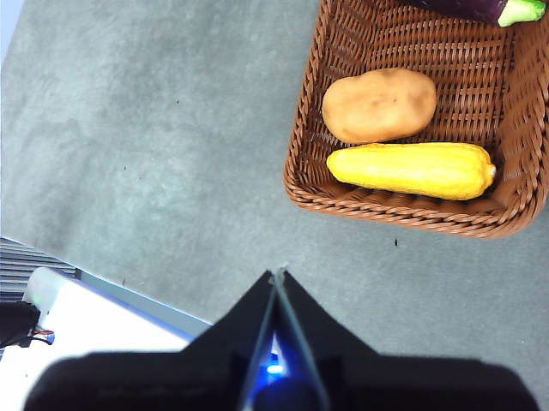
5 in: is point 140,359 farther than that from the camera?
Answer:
No.
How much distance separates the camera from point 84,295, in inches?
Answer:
Depth: 20.7 in.
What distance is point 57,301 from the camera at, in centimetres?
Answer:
Approximately 55.2 cm.
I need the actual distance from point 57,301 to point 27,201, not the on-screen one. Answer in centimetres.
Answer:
Around 20.0 cm, point to point.
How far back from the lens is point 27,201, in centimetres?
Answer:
Looks like 64.5 cm.
